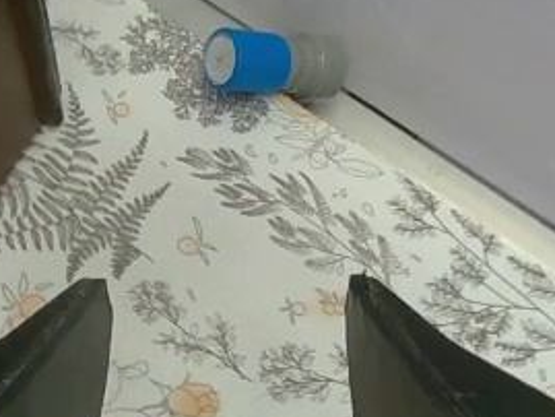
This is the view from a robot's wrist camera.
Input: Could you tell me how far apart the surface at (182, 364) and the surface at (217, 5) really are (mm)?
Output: approx. 197 millimeters
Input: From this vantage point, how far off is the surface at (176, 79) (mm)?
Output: approx. 375 millimeters
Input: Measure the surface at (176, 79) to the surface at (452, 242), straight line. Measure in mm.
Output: approx. 145 millimeters
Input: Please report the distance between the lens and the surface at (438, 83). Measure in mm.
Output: approx. 374 millimeters
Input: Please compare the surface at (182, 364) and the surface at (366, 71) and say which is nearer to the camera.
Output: the surface at (182, 364)
